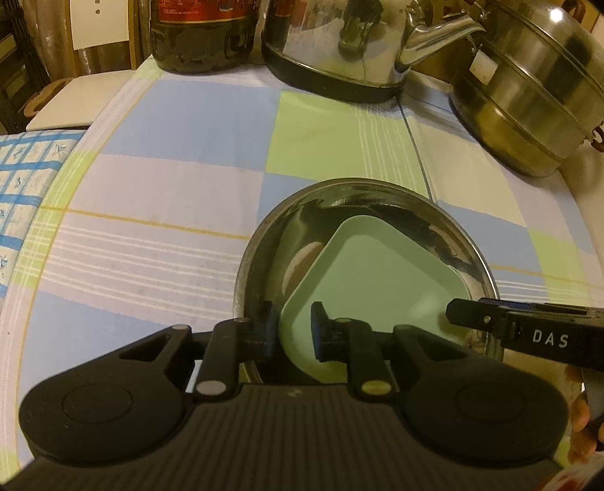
- Depth difference? the kettle @ x=339, y=48 vs. the green square plate @ x=372, y=271. A rough figure will do. Tell me briefly.
- My estimate is 7 cm.
- Distance from camera to the steel bowl @ x=470, y=241: does it exceed 10 cm?
- Yes
- The kettle @ x=339, y=48 to the steel bowl @ x=470, y=241, how far? A rough figure will do. Tell me briefly.
- 27 cm
- Distance, the spot at pixel x=138, y=237 to the green square plate @ x=372, y=271? A rough figure will do. Tell me briefly.
- Approximately 19 cm.
- how far away is the spot at pixel x=402, y=158 from the camera in this shot
A rough figure will do. Tell me briefly.
- The camera is 30 cm from the spot at pixel x=402, y=158.
- I'd like the distance from the camera to the spot at pixel x=491, y=142. A rough figure will do. Tell me briefly.
- Roughly 34 cm from the viewpoint.
- Farther one, the spot at pixel x=285, y=78 or the spot at pixel x=360, y=252? Tell me briefly.
- That would be the spot at pixel x=285, y=78.
